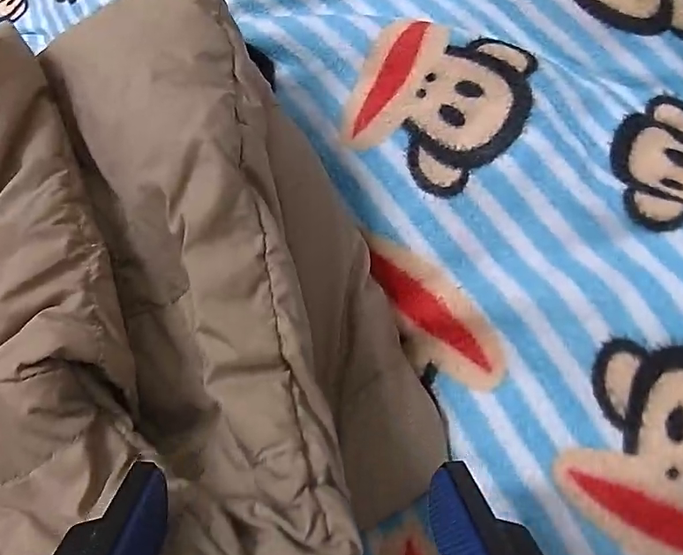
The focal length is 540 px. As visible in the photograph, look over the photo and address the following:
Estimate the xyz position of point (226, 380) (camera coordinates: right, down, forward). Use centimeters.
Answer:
(-3.0, 2.7, 13.8)

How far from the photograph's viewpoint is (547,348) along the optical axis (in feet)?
0.546

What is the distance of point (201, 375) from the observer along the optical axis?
0.144m

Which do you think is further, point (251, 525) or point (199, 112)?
point (199, 112)

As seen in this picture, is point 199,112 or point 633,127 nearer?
point 199,112

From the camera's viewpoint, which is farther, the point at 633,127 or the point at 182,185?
the point at 633,127

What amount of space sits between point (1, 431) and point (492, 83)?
0.696 ft

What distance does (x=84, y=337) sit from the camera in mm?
136

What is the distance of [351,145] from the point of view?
0.714ft

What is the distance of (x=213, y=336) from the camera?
0.139m

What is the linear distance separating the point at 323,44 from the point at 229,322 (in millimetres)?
152

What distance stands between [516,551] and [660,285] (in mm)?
117

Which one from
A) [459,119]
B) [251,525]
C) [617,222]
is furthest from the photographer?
[459,119]

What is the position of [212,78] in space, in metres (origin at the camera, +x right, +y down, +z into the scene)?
(-0.038, -0.061, 0.154)

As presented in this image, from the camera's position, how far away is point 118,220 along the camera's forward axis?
0.161 meters

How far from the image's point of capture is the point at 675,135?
0.590 feet

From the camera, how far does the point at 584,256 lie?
0.562 ft

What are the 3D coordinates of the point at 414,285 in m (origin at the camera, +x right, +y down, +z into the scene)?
(0.026, 0.003, 0.194)

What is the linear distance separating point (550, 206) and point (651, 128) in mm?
60

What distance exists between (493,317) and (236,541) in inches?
4.29

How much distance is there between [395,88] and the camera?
8.53 inches

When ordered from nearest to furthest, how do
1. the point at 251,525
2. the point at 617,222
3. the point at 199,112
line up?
1. the point at 251,525
2. the point at 199,112
3. the point at 617,222
